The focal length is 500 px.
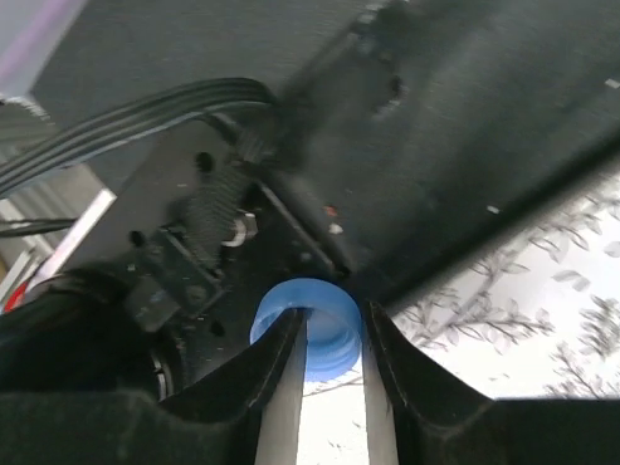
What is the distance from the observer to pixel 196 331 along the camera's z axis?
0.585 ft

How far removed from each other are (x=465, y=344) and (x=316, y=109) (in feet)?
0.265

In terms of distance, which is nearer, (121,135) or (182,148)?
(121,135)

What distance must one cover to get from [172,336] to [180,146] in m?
0.069

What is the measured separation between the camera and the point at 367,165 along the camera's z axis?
13.9 cm

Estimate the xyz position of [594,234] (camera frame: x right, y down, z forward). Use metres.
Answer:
(0.072, 0.000, 0.121)

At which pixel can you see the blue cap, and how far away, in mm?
[307, 299], 147 mm

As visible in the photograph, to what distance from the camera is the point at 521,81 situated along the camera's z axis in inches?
4.65

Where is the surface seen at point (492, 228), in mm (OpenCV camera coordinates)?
(50, -1, 132)

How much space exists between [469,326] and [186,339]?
0.327ft

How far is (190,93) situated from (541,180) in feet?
0.289

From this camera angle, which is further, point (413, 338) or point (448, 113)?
point (413, 338)

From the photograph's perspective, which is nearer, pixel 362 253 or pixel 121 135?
pixel 121 135

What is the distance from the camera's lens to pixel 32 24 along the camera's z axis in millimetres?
164

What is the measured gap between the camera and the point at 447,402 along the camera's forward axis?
0.072 meters

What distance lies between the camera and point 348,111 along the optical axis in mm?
136

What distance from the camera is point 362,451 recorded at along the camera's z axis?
0.560 feet

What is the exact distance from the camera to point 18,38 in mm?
167
